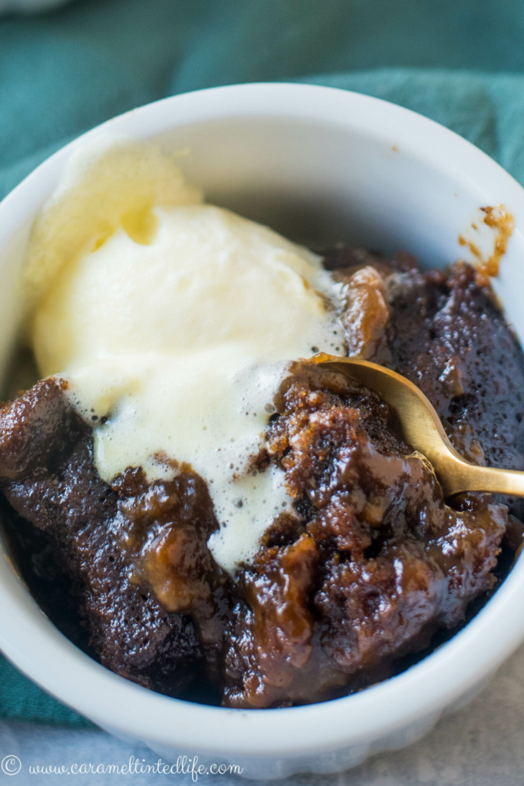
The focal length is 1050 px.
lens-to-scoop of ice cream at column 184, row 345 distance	16.1cm
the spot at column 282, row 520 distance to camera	14.5cm
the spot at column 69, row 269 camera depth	17.0cm
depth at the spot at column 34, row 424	15.2cm
